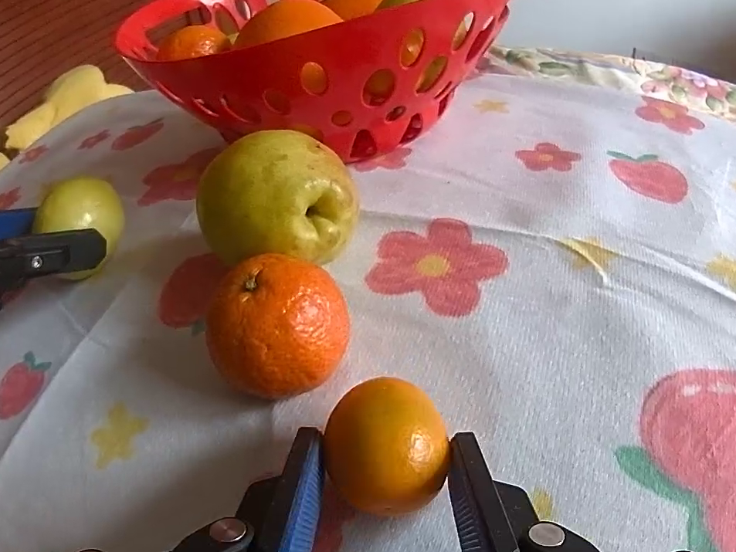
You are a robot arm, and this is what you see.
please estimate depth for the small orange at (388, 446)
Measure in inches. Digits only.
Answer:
4.2
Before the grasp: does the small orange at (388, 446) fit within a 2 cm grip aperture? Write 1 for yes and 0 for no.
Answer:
0
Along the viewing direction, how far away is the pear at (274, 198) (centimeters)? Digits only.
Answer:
14.9
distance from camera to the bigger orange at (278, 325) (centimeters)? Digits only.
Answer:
13.0
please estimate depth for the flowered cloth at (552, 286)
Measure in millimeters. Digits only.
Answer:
178
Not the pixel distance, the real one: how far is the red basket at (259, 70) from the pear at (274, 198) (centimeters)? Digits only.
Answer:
6.4
